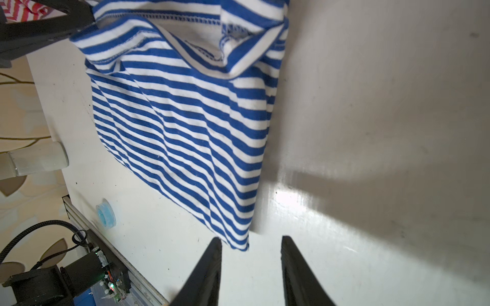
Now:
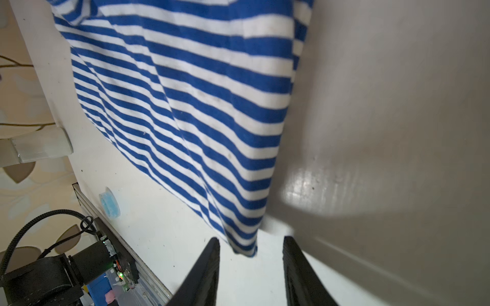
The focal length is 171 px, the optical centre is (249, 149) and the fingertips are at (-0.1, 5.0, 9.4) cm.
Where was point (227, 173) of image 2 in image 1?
[229, 186]
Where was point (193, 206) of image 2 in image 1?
[198, 215]
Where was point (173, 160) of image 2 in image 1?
[182, 178]
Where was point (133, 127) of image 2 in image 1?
[149, 151]
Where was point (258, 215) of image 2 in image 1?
[249, 216]
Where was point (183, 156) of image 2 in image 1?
[191, 176]
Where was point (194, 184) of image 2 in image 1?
[200, 197]
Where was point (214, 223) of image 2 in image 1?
[215, 227]
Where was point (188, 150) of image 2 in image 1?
[196, 171]
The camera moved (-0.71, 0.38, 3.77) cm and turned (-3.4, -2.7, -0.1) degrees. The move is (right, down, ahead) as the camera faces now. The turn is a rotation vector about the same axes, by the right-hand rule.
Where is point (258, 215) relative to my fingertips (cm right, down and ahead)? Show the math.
In image 1: (249, 216)
Lens distortion: small, but non-square pixels can throw off triangulation
Depth by eye ~ 9.1 cm
Right of the camera ~ 0.5 cm
Down from the camera ~ 3.3 cm
Offset = (right, down, depth) - fingertips = (0.5, 3.3, 9.1) - (-0.1, 5.0, 9.4) = (0.6, -1.7, -0.3) cm
Is that point where the fingertips would close? maybe
